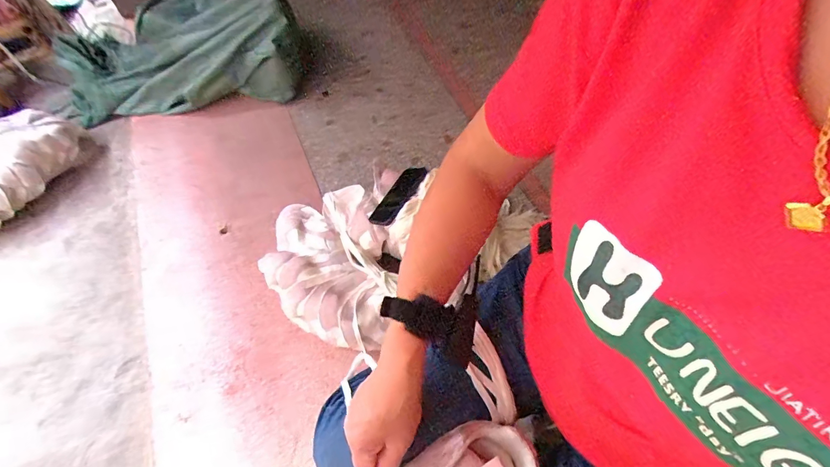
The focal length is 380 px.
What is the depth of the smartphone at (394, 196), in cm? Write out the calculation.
Edge pixels: (421, 166), (378, 225)
Real size parallel to the image plane ≈ 16.7 cm
Size in pixels = √((421 - 378)² + (225 - 166)²) = 73 px
Distance = focal length × real size / size in pixels = 380 × 16.7 / 73 = 86.9 cm
